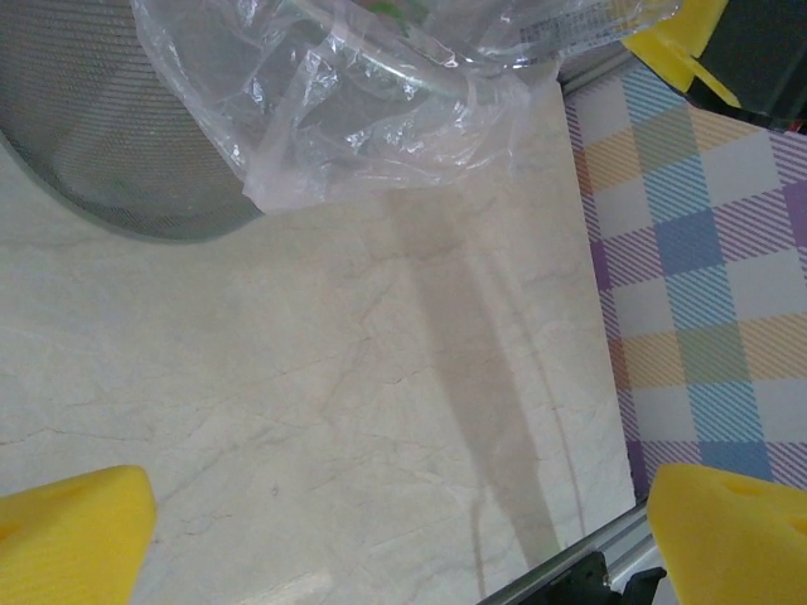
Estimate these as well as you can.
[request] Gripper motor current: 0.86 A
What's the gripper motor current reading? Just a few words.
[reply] 0.86 A
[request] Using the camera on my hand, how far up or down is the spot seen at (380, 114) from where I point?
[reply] In the gripper's frame, the spot seen at (380, 114) sits relative to its pointing line, up or down, at 5.7 centimetres up.
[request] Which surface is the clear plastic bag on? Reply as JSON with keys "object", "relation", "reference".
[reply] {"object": "clear plastic bag", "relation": "on", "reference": "pale marble-look surface"}
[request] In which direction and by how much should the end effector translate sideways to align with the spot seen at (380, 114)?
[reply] The TCP must translate sideways to align with the spot seen at (380, 114), by 0.6 centimetres to the left.
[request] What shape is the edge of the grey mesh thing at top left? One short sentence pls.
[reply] Its visible edge is a rounded curve.
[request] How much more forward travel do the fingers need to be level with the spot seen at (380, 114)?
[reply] To be level with the spot seen at (380, 114), the gripper must still advance 10.4 centimetres.
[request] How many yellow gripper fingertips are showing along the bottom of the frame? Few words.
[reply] Two fingertips
